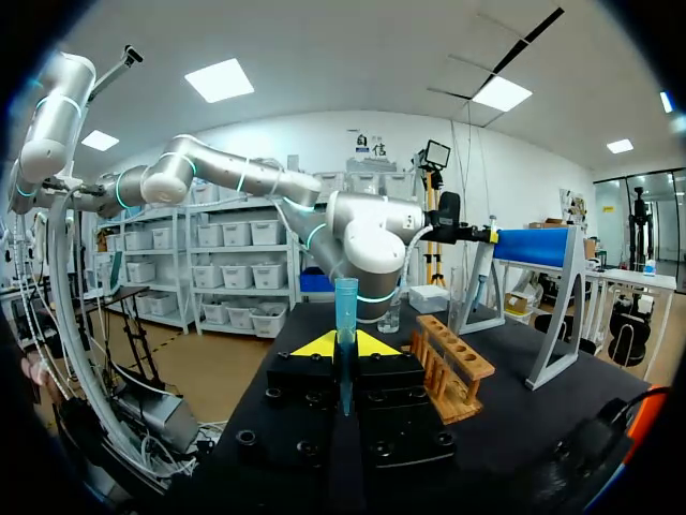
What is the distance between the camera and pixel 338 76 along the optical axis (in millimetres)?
1792

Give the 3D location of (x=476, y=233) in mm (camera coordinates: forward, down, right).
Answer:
(422, -36, 272)

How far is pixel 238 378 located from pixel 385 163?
8.584 feet

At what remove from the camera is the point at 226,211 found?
2.338 m

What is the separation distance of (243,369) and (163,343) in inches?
43.33

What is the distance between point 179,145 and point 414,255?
237.5cm

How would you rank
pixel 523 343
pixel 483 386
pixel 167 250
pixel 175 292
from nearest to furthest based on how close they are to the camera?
pixel 483 386 → pixel 523 343 → pixel 167 250 → pixel 175 292

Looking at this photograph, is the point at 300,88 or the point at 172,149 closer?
the point at 172,149

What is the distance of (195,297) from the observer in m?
2.118

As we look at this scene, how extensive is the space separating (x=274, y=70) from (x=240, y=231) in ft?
5.409

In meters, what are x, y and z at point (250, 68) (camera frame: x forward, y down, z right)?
(1.468, -1.727, -0.923)

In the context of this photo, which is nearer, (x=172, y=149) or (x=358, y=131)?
(x=172, y=149)

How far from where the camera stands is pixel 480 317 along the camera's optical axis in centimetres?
60.0

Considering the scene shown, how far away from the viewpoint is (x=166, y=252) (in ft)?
6.239

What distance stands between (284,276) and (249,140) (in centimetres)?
179.6

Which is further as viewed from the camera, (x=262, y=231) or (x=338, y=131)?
(x=338, y=131)

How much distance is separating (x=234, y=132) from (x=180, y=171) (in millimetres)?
2668

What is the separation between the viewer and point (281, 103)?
2206mm

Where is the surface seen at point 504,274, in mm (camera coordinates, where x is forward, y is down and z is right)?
(2378, 301, 2000)

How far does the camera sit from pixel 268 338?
6.758ft

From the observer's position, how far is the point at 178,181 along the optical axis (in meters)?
0.416

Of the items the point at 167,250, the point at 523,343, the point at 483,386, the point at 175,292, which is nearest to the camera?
the point at 483,386

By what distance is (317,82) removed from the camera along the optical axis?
1.871 meters
